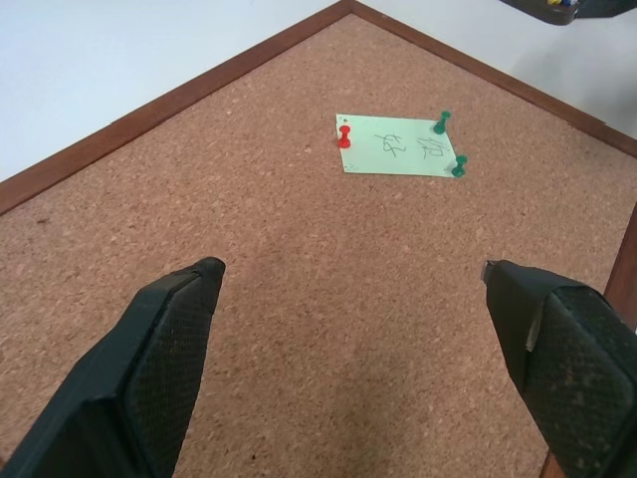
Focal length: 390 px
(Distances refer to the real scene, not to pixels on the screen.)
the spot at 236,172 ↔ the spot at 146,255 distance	68 mm
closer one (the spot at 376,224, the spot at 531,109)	the spot at 376,224
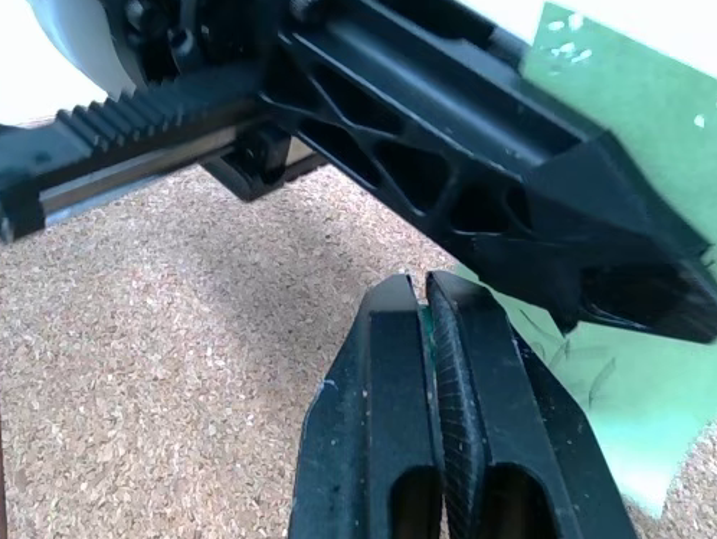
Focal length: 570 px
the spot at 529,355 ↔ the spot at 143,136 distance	62 mm
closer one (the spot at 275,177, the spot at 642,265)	the spot at 642,265
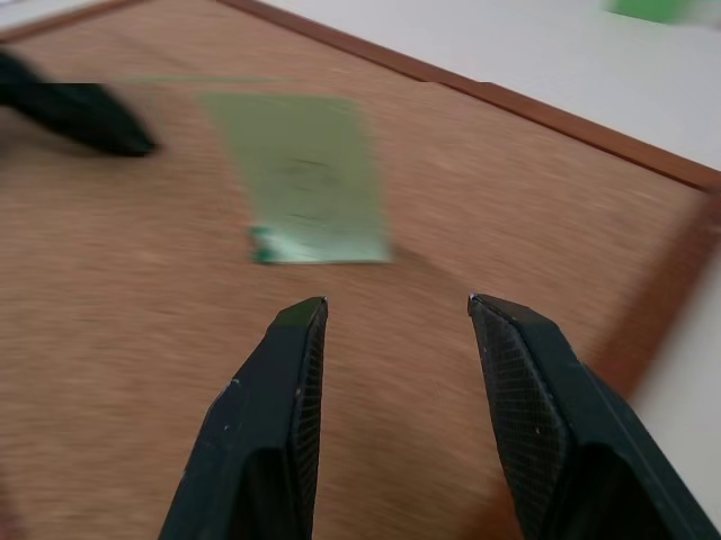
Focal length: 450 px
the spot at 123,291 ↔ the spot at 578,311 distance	160 mm
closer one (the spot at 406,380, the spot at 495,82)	the spot at 406,380
